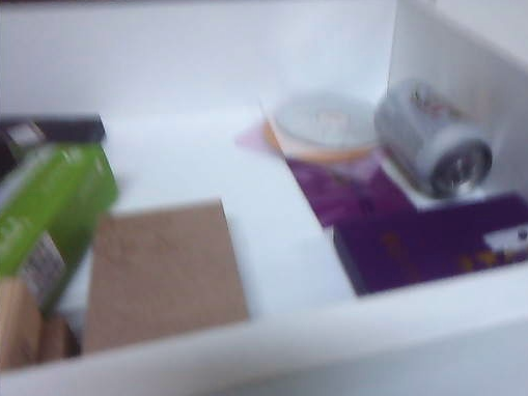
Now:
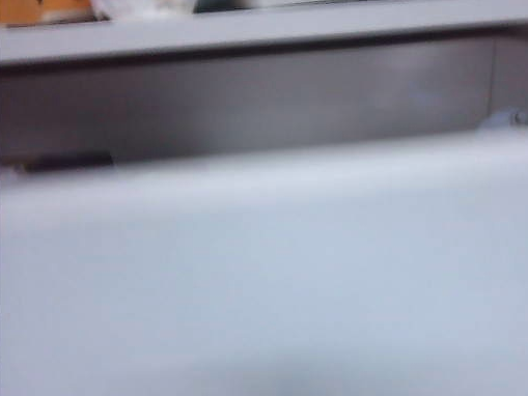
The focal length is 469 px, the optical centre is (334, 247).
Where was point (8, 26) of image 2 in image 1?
out of view
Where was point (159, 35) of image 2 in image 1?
out of view
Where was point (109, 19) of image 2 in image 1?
out of view
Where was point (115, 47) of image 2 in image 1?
out of view
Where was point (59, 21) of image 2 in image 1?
out of view
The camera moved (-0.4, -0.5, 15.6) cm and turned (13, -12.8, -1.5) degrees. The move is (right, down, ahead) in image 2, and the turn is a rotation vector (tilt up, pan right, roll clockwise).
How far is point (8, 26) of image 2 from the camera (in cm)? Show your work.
In image 1: out of view, so can't triangulate
Depth by eye ≈ 36.7 cm
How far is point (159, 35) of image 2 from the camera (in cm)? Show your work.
In image 1: out of view, so can't triangulate
Depth by eye ≈ 30.3 cm
